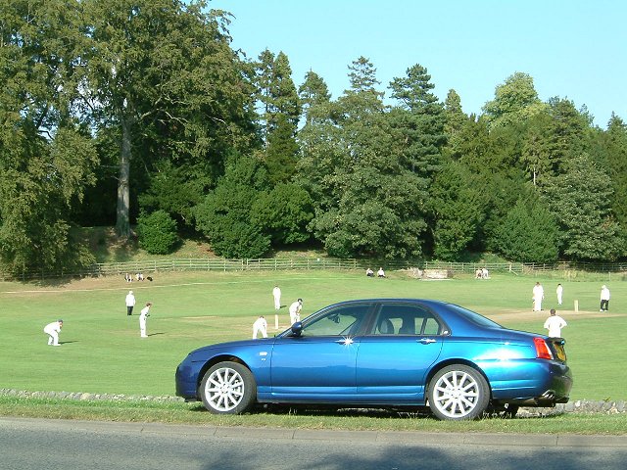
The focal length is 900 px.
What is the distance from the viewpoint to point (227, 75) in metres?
77.4

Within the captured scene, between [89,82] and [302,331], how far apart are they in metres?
62.8

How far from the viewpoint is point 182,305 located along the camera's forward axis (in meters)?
61.1

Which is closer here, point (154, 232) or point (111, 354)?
point (111, 354)

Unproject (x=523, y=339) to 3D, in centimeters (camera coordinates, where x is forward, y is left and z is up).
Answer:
(1083, -252, -125)

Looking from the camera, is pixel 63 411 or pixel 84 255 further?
pixel 84 255

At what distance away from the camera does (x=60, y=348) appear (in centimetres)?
3378

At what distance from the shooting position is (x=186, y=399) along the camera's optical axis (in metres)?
12.0

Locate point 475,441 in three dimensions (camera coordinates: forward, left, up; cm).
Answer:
(913, -164, -208)

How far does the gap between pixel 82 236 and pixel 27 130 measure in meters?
14.2

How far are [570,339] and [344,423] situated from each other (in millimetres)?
27650

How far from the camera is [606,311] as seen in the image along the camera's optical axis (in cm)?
5116

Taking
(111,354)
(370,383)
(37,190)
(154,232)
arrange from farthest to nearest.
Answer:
(154,232), (37,190), (111,354), (370,383)

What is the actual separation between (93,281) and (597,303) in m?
37.3

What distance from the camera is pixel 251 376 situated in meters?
11.6

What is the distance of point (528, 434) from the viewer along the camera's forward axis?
922cm

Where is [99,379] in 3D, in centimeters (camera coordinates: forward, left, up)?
(2364, 559, -378)

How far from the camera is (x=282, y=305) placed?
60969 mm

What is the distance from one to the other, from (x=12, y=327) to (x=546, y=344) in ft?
122

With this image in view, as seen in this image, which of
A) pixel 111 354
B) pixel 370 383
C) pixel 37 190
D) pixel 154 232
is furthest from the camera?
pixel 154 232

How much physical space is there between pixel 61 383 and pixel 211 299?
41.6 m

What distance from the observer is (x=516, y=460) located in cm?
830
